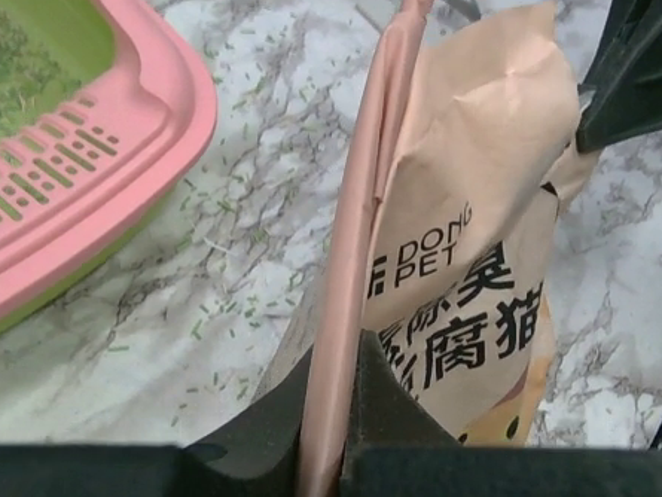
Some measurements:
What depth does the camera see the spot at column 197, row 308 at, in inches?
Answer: Maybe 14.2 inches.
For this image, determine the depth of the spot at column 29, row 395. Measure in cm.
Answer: Somewhere near 31.8 centimeters.
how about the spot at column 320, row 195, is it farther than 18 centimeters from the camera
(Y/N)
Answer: Y
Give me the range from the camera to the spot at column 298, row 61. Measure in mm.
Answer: Estimated at 482 millimeters.
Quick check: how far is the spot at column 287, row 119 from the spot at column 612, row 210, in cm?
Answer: Roughly 28.0 centimeters.
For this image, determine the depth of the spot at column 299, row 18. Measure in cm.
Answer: The depth is 50.8 centimeters.
